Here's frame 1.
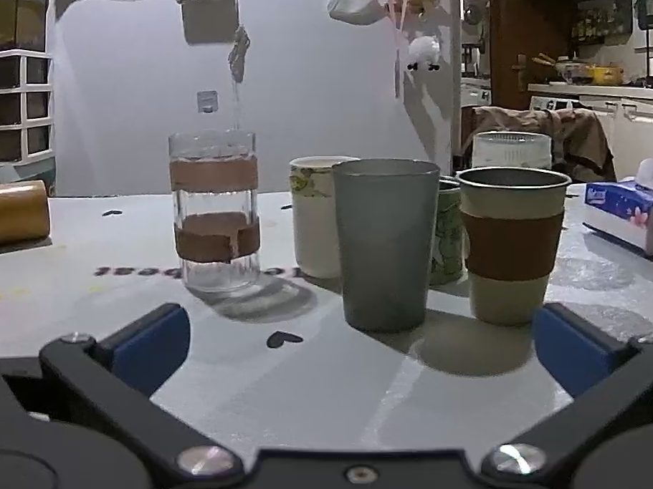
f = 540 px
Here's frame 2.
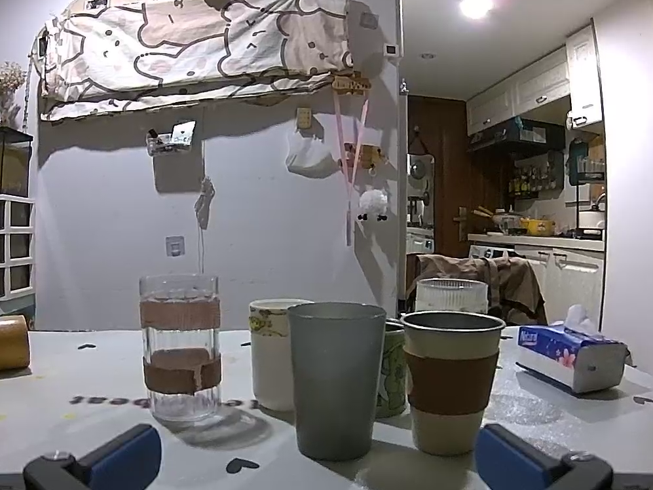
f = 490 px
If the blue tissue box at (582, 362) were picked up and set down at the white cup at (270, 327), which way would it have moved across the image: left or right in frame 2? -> left
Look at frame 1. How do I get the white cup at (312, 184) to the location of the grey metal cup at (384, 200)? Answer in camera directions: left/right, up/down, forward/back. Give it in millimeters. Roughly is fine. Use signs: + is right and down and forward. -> 57, 9, -101
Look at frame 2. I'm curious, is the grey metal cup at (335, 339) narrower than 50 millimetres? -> no
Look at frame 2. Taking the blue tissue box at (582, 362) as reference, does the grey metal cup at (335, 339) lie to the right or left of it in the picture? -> left
